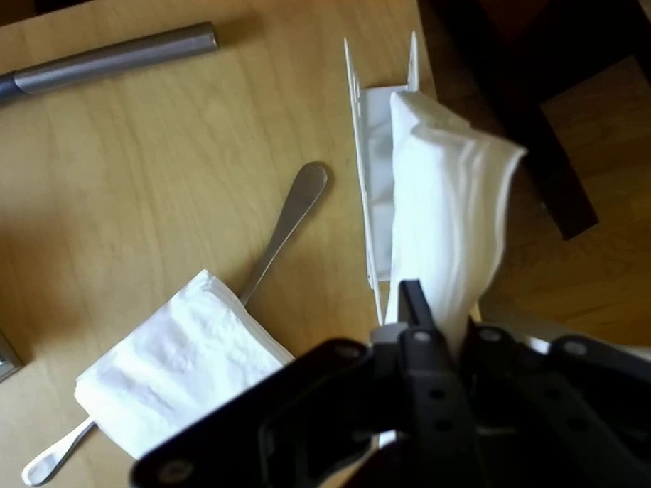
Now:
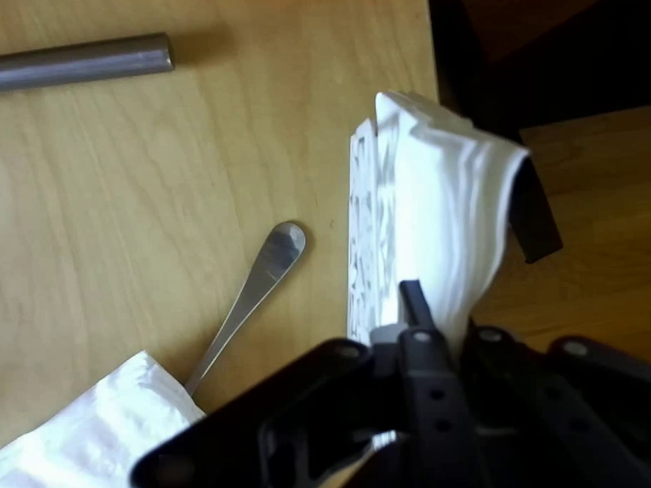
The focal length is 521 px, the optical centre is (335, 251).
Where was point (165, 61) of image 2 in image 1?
[212, 42]
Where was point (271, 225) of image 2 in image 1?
[299, 166]
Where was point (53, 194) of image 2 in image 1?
[133, 154]
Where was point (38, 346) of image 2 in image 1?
[126, 275]
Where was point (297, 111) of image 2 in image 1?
[314, 73]
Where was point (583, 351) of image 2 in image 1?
on the gripper
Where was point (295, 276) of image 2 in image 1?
[320, 208]
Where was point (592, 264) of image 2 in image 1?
[634, 241]
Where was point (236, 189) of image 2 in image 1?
[270, 139]
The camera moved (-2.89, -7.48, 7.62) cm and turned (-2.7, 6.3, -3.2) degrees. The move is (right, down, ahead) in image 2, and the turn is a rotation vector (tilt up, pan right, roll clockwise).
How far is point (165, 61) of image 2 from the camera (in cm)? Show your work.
In image 1: (212, 42)
Lens distortion: small
Corrected for the turn = (212, 42) rotated by (2.7, -6.3, 3.2) degrees = (160, -3)
Shift in y = -3 - 61 = -64 px
Pixels from centre = -3 - 251 = -254 px
Depth = (focal length * move down - pixels from centre * move ahead) / shift = (521 * (-7.48) - (-254) * 7.62) / (-64) = (-3897.08 - (-1935.48)) / (-64) = -1961.6 / (-64) = 30.6 cm
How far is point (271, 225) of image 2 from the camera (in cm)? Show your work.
In image 1: (299, 166)
Lens distortion: small
Corrected for the turn = (299, 166) rotated by (2.7, -6.3, 3.2) degrees = (246, 136)
Shift in y = 136 - 225 = -89 px
Pixels from centre = 136 - 251 = -115 px
Depth = (focal length * move down - pixels from centre * move ahead) / shift = (521 * (-7.48) - (-115) * 7.62) / (-89) = (-3897.08 - (-876.3)) / (-89) = -3020.78 / (-89) = 33.9 cm
